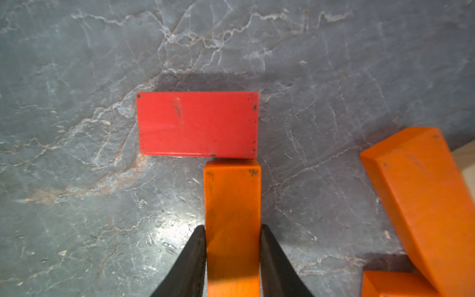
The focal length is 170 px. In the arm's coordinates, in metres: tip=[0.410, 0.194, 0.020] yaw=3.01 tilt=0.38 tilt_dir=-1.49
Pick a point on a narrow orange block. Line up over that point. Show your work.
Narrow orange block: at (232, 195)
Where the gripper would land: (234, 238)
Error right in the image ≈ -0.001 m
Error up in the image ≈ 0.028 m
Image right, in the arm's axes = (cos(yaw), sin(yaw)) = (cos(3.01), sin(3.01)) = (-0.991, 0.131)
Image up, in the arm's axes = (-sin(yaw), cos(yaw)) = (-0.131, -0.991)
Move = error right × image right + error up × image up = -0.001 × (-0.991, 0.131) + 0.028 × (-0.131, -0.991) = (-0.003, -0.028) m
Target = tip + move = (0.410, 0.194) + (-0.003, -0.028) = (0.407, 0.166) m
Distance to move = √((-0.003)² + (-0.028)²) = 0.028 m
Lined up before the move (within 0.02 m)? 0.028 ≥ 0.02, so no
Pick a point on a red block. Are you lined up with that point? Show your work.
Red block: at (197, 124)
Where the gripper would land: (234, 238)
Error right in the image ≈ -0.019 m
Error up in the image ≈ 0.060 m
Image right, in the arm's axes = (cos(yaw), sin(yaw)) = (cos(3.01), sin(3.01)) = (-0.991, 0.131)
Image up, in the arm's axes = (-sin(yaw), cos(yaw)) = (-0.131, -0.991)
Move = error right × image right + error up × image up = -0.019 × (-0.991, 0.131) + 0.060 × (-0.131, -0.991) = (0.011, -0.062) m
Target = tip + move = (0.410, 0.194) + (0.011, -0.062) = (0.421, 0.132) m
Distance to move = √(0.011² + (-0.062)²) = 0.063 m
Lined up (within 0.02 m)? 0.063 ≥ 0.02, so no
